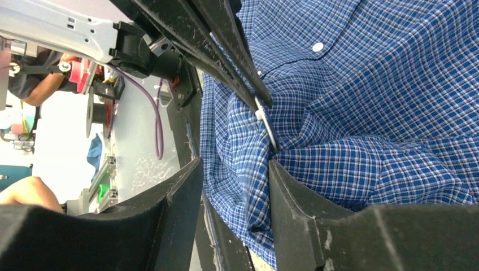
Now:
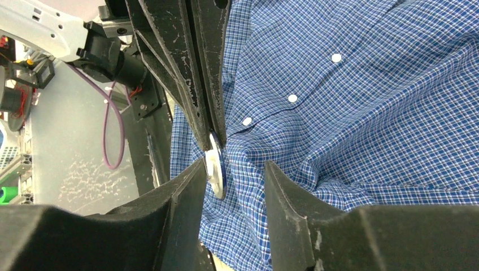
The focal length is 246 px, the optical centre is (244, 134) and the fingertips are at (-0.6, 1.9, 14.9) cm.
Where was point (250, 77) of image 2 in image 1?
[267, 35]
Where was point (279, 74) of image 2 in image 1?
[300, 23]
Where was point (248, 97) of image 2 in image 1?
[261, 52]
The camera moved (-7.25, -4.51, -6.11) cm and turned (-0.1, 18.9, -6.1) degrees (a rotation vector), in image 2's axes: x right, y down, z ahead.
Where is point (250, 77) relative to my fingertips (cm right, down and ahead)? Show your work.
In image 1: (267, 35)
Lens distortion: small
With the camera's turn undone = (267, 35) rotated by (0.1, -18.9, 6.1) degrees = (196, 31)
Parallax in x = 196 - 250 = -54 px
Pixels from centre = 196 - 244 = -48 px
Depth = (focal length × move right - pixels from centre × move ahead) / parallax = (246 × (-7.25) - (-48) × (-6.11)) / (-54) = (-1783.5 - 293.28) / (-54) = -2076.78 / (-54) = 38.5 cm
Right of the camera = (x - centre x) × depth / focal length = (250 - 244) × 38.5 / 246 = 0.9 cm
Down from the camera = (y - centre y) × depth / focal length = (77 - 134) × 38.5 / 246 = -8.9 cm
From the fingertips = (right, down, depth) - fingertips = (0.9, -8.9, 38.5) - (-0.6, 1.9, 14.9) = (1.5, -10.8, 23.6) cm
Between the fingers? no
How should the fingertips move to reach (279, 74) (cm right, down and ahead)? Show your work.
In image 1: (300, 23)
Lens distortion: small
With the camera's turn undone = (300, 23) rotated by (0.1, -18.9, 6.1) degrees = (229, 28)
Parallax in x = 229 - 279 = -50 px
Pixels from centre = 229 - 244 = -15 px
Depth = (focal length × move right - pixels from centre × move ahead) / parallax = (246 × (-7.25) - (-15) × (-6.11)) / (-50) = (-1783.5 - 91.65) / (-50) = -1875.15 / (-50) = 37.5 cm
Right of the camera ≈ 5.5 cm
Down from the camera ≈ -9.1 cm
From the fingertips = (right, down, depth) - fingertips = (5.5, -9.1, 37.5) - (-0.6, 1.9, 14.9) = (6.1, -11.0, 22.6) cm
Between the fingers? no
